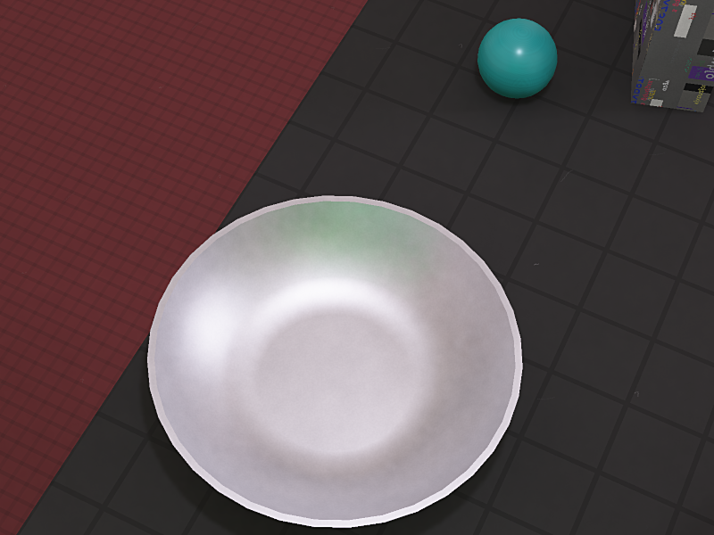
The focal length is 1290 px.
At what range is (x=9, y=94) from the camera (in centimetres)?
170.0

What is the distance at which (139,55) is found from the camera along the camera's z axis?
1741 mm

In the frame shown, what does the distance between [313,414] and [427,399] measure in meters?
0.050

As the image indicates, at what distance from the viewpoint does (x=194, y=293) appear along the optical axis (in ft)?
1.863

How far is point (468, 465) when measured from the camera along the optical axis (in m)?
0.522

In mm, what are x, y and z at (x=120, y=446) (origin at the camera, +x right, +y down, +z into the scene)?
(-102, 77, 556)

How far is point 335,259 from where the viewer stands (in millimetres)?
593

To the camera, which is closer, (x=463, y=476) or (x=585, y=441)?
(x=463, y=476)

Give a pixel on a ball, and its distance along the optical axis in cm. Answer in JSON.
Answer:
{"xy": [517, 58], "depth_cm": 63.1}

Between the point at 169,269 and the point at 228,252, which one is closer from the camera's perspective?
the point at 228,252

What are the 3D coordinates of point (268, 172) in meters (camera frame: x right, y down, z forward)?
(-0.044, -0.047, 0.634)

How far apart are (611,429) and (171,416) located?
0.628ft

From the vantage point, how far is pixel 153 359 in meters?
0.540

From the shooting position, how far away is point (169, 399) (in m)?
0.537

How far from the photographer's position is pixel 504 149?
64.6 cm

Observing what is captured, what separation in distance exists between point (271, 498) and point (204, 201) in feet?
3.683

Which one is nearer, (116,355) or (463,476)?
(463,476)

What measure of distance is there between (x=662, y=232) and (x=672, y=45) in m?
0.090
